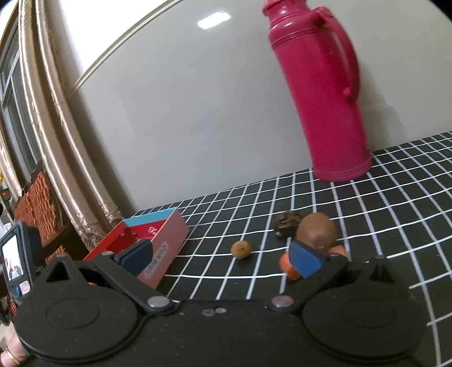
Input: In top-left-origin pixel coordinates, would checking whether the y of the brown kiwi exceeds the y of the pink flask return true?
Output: Yes
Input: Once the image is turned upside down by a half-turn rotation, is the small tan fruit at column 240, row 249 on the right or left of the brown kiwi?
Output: Right
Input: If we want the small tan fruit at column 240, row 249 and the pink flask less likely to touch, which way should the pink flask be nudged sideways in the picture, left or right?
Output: Right
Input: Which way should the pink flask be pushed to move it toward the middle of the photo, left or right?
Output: Left
